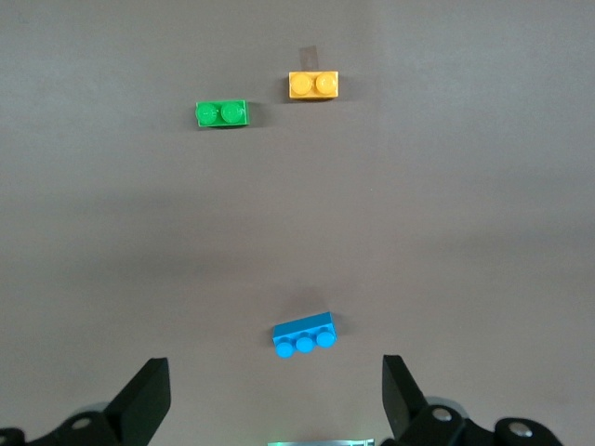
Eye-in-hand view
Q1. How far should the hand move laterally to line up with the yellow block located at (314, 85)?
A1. 28 millimeters to the right

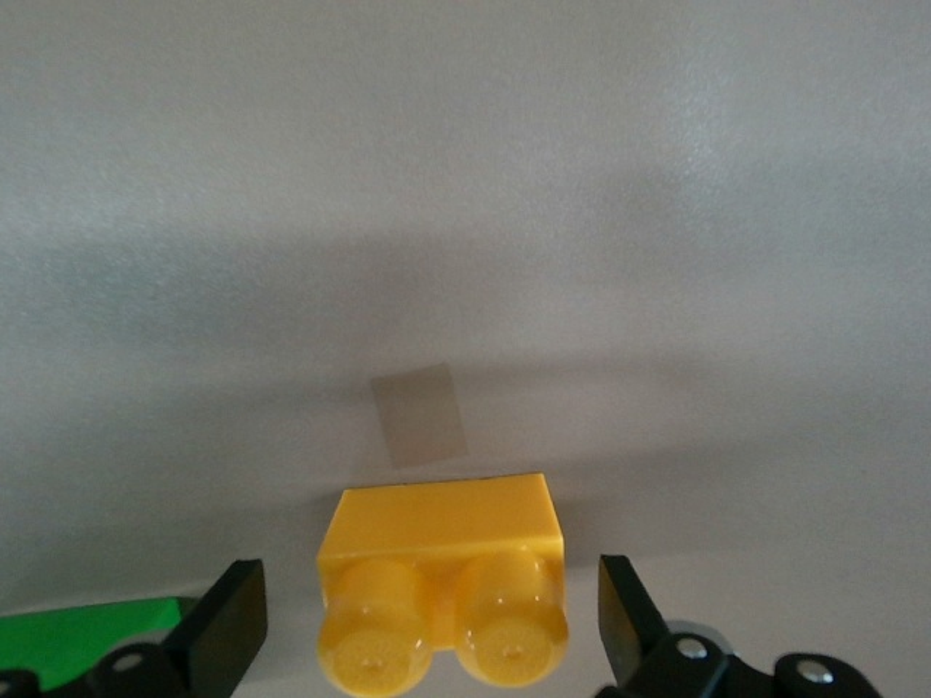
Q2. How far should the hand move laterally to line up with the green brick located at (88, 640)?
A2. 108 millimeters to the left

